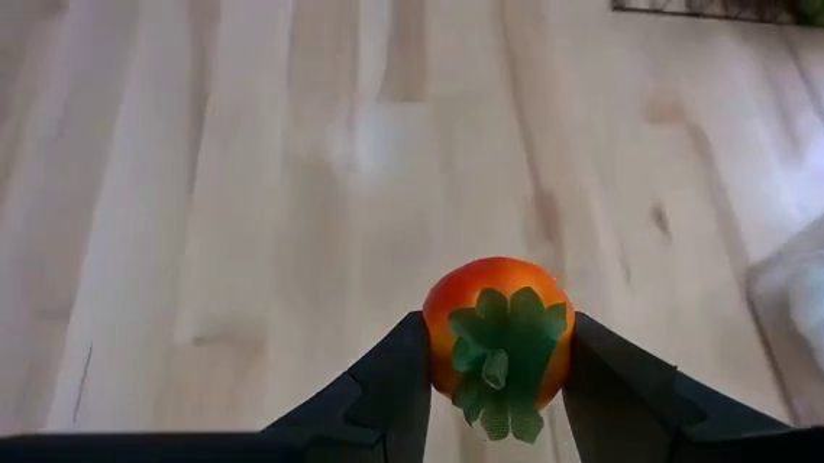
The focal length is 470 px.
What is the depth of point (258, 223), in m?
0.247
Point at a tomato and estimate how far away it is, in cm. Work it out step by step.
Pixel: (497, 352)
Opposite edges: (488, 434), (504, 258)
Size in pixels = sqrt((504 - 488)^2 + (434 - 258)^2) = 177 px
Actual size ≈ 3.5 cm
Distance from the camera = focal length * actual size / size in pixels = 470 * 3.5 / 177 = 9.3 cm
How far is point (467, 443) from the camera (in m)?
0.216
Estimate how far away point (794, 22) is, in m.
0.354
